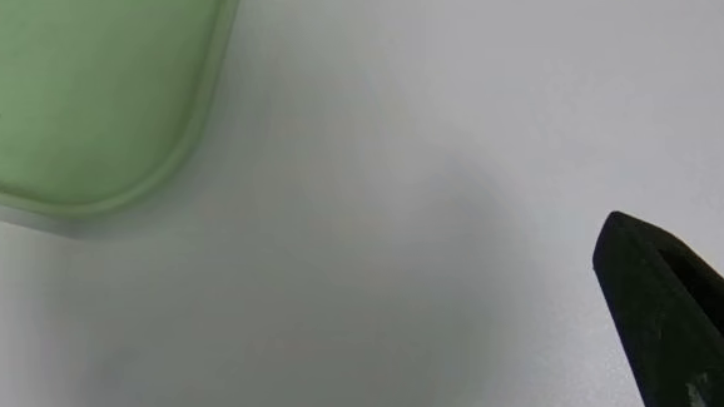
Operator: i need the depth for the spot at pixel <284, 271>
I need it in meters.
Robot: 0.210 m.
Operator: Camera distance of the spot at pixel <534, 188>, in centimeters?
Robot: 21.4 cm.
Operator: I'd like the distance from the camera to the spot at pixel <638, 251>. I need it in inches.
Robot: 4.4 in.
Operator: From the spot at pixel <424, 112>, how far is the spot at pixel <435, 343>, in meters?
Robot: 0.060 m.
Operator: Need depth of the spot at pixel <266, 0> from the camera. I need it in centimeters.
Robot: 22.7 cm.
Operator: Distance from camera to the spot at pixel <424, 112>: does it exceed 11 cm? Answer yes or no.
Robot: Yes.
